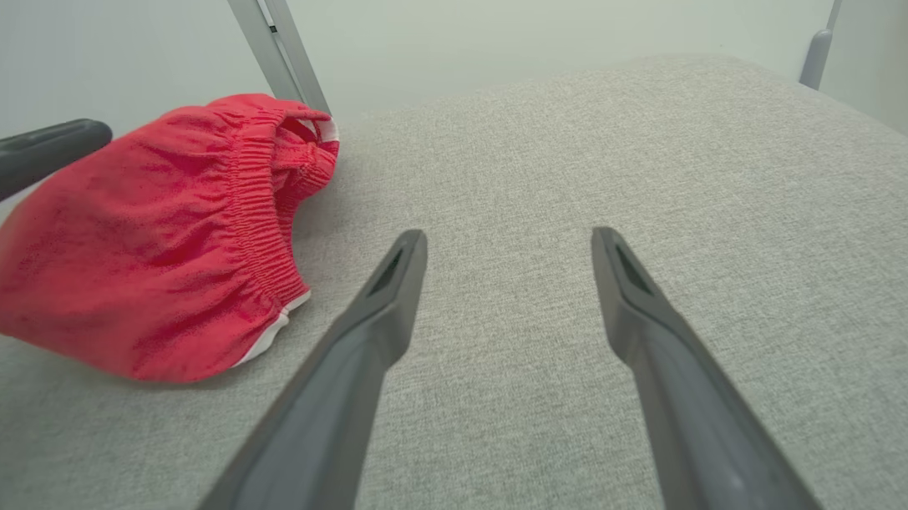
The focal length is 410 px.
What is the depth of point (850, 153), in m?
0.264
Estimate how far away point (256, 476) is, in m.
0.052
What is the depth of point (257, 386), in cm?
18.3
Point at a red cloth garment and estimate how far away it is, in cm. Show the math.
Position in the image: (139, 277)
Opposite edges: (125, 375), (178, 109)
Size in the image = sqrt((178 - 125)^2 + (375 - 109)^2) = 271 px
Physical size: about 12.2 cm
Depth = focal length * physical size / size in the image = 410 * 12.2 / 271 = 18.5 cm
